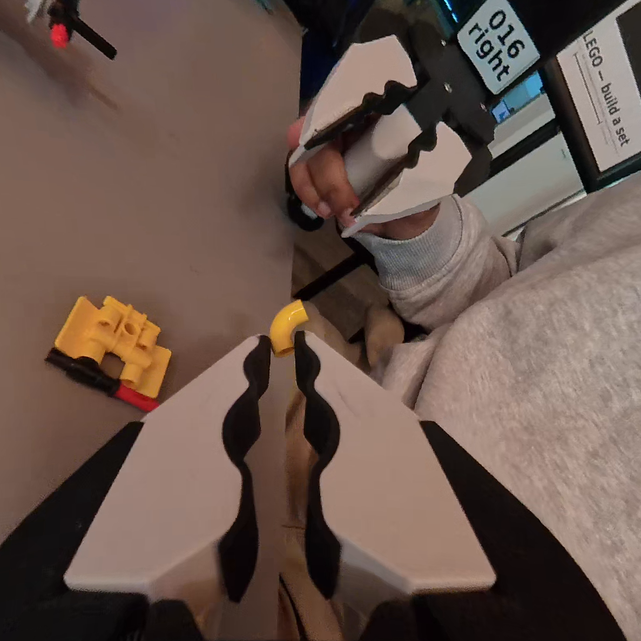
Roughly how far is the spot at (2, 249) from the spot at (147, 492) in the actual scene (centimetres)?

11.7

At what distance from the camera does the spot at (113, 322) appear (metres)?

0.155

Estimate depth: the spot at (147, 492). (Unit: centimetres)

7.2

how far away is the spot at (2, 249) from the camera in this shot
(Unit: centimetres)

14.3

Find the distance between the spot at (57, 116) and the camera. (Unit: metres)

0.193

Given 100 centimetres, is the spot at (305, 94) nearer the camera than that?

no

